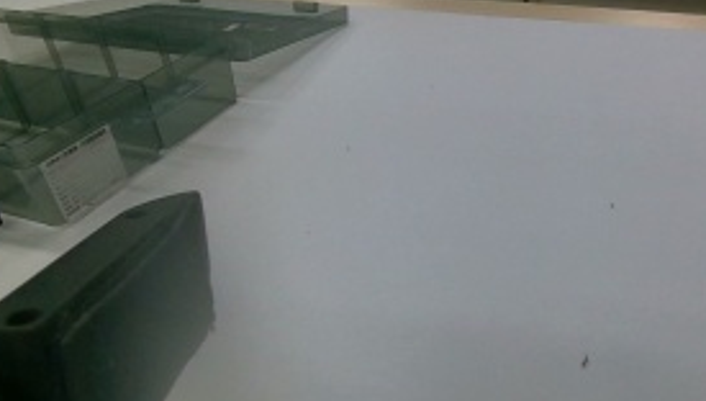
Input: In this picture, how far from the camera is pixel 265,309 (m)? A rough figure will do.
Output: 0.20
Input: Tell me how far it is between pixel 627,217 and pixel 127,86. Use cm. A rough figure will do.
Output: 22
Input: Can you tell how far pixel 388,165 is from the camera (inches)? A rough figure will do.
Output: 10
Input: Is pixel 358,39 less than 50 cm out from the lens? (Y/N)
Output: Y
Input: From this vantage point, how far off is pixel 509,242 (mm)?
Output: 210
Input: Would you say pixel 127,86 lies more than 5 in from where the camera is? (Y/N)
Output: Y
